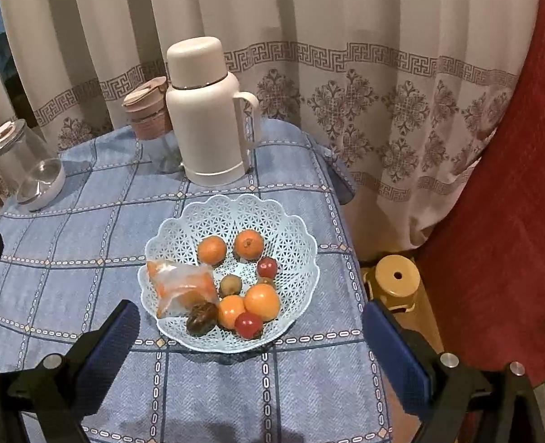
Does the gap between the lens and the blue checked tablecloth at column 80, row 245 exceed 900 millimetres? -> No.
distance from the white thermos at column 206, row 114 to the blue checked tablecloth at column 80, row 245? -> 311 millimetres.
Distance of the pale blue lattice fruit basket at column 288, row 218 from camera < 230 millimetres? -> No.
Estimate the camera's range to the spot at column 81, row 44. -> 442 millimetres.
